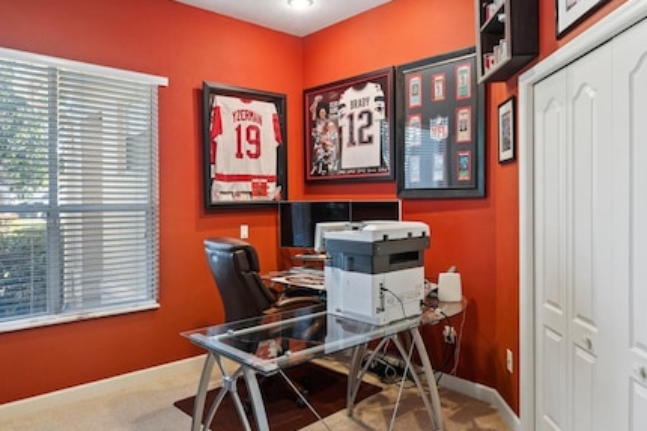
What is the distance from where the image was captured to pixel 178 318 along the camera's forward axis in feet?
12.5

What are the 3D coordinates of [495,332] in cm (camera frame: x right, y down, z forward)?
(111, 74, 310)

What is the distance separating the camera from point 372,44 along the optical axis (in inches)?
155

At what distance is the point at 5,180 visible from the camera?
298cm

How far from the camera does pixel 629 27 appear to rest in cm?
167

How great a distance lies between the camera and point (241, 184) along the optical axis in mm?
4135

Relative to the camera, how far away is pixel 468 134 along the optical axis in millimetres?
3282

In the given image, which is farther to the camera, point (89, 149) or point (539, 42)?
point (89, 149)

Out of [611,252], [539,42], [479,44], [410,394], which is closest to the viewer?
[611,252]

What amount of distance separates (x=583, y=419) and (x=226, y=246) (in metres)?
2.04

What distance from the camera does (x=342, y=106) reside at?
417 cm

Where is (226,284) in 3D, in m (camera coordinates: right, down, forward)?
(-0.62, 0.43, 3.07)

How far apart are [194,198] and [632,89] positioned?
3094 mm

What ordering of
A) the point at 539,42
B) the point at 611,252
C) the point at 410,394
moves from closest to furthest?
the point at 611,252
the point at 539,42
the point at 410,394

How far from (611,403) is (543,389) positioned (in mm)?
628

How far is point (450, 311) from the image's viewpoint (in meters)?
2.68

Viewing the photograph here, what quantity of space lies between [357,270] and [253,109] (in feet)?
7.60

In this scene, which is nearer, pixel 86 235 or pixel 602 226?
pixel 602 226

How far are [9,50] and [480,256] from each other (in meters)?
3.32

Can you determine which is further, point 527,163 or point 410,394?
point 410,394

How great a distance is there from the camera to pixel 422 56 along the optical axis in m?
3.56

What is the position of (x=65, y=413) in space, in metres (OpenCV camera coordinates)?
(-1.64, 1.25, 3.09)

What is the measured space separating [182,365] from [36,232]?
4.88 ft
